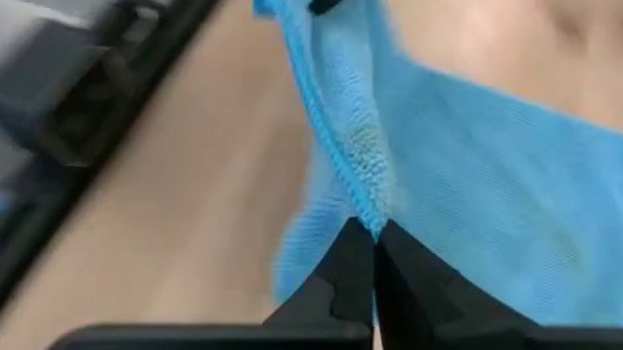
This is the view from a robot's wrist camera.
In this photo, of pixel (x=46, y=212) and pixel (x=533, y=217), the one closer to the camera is pixel (x=46, y=212).
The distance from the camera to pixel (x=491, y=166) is 23.7 centimetres.
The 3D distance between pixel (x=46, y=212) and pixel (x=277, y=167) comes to 10.4 centimetres.
